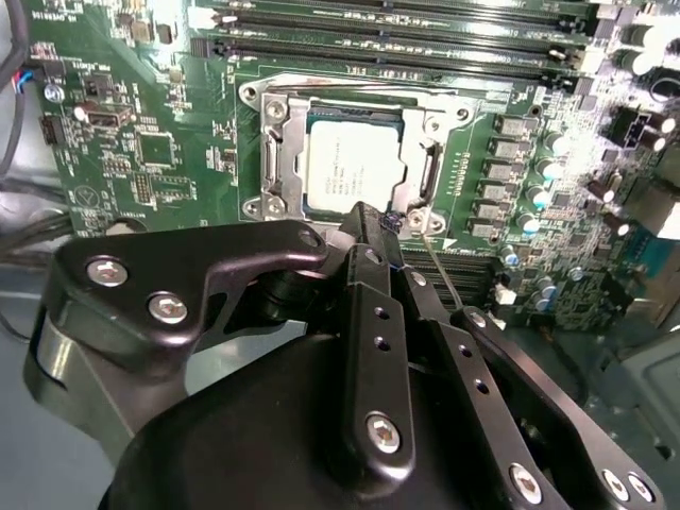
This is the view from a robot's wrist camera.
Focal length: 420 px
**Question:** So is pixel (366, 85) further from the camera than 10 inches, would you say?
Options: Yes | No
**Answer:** No

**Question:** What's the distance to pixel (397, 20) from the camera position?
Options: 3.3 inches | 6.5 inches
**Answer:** 6.5 inches

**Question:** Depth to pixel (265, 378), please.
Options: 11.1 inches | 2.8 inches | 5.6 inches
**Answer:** 2.8 inches

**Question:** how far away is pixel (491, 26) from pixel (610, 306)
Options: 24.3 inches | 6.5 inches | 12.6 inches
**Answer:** 6.5 inches

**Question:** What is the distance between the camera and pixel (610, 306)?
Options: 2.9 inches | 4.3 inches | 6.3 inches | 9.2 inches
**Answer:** 9.2 inches

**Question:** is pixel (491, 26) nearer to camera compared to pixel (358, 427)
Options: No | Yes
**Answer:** No

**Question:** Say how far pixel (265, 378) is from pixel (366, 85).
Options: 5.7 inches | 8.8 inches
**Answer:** 5.7 inches

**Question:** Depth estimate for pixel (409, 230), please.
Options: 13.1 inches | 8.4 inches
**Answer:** 8.4 inches

